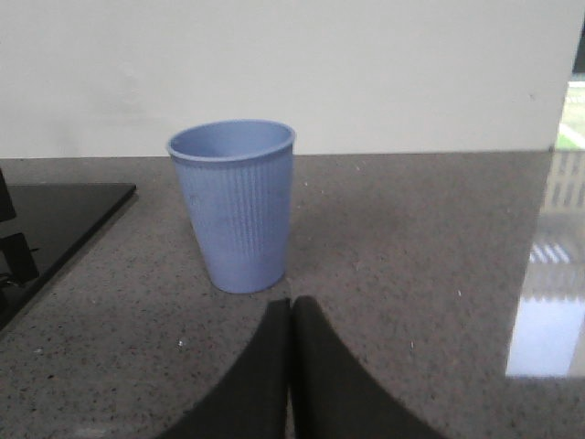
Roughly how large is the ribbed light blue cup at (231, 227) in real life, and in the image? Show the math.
Real size: about 12.0 cm
Edges: (231, 121), (231, 292)
Apparent size = 292 - 121 = 171 px
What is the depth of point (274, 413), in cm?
6.7
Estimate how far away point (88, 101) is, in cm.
55.4
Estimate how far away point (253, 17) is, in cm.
49.9
